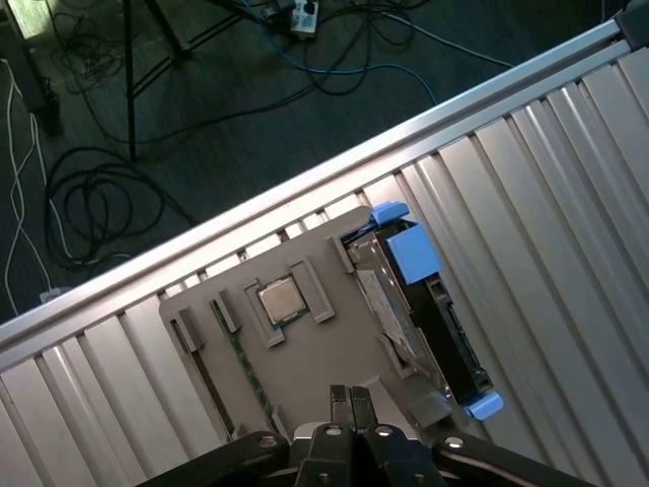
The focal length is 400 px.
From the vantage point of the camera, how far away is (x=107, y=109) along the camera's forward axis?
1204 millimetres

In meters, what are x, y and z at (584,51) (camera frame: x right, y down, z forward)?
(0.249, -0.189, 0.380)

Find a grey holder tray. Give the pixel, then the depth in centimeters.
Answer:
(228, 366), 34.6 centimeters

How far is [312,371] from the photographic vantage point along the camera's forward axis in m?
0.348

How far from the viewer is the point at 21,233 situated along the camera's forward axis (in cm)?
119.1

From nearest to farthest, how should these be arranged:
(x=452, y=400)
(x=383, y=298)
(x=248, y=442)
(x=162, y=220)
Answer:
(x=248, y=442), (x=452, y=400), (x=383, y=298), (x=162, y=220)

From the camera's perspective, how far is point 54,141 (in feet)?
3.935

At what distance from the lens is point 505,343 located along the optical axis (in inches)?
14.33

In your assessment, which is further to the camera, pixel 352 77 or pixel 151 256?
pixel 352 77

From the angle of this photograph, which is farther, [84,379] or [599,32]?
[599,32]

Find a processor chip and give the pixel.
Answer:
[281, 300]

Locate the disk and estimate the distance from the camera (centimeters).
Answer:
(431, 320), 20.9 centimeters

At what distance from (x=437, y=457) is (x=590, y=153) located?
38.3 cm

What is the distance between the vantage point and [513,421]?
361 millimetres

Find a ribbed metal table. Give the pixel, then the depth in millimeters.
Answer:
(568, 203), 375 millimeters

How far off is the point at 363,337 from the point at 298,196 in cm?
13.9

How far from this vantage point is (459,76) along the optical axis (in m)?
1.256

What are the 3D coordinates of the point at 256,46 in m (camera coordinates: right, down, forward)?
(-0.211, -0.624, 1.227)

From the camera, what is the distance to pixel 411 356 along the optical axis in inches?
10.27

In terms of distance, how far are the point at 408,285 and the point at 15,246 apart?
4.527ft

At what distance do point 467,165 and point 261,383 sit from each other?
27.1 cm
